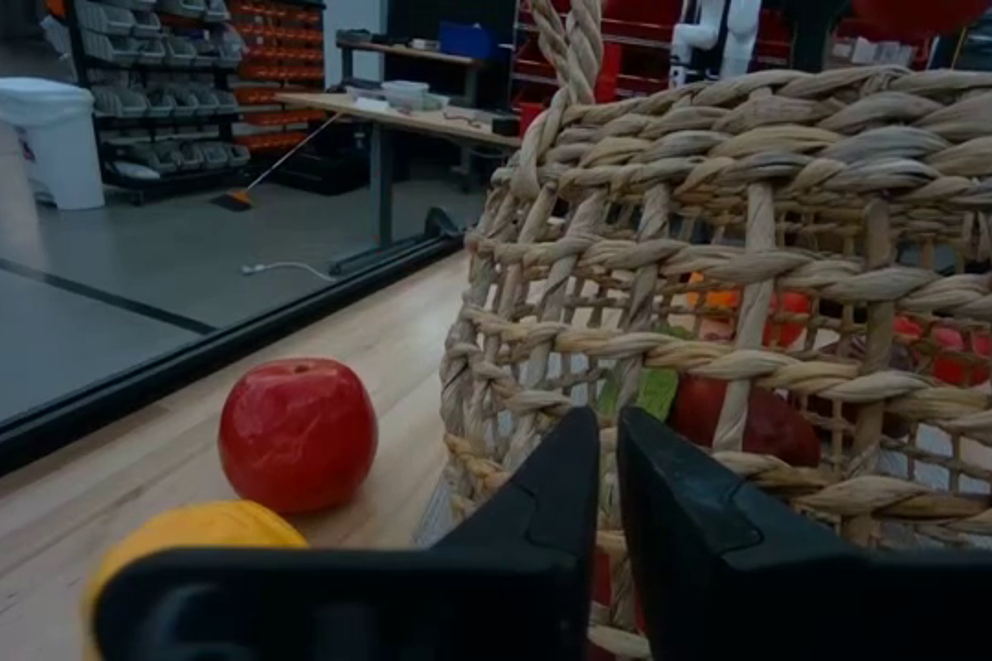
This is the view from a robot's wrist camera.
The red apple near (296, 432): how wide?
Options: 10.6 in | 5.7 in | 3.0 in | 19.7 in
Answer:
3.0 in
Along the viewing direction, how far away is the red apple near (296, 432)?
Options: 18.3 in | 28.8 in | 11.6 in | 45.2 in
Answer:
11.6 in
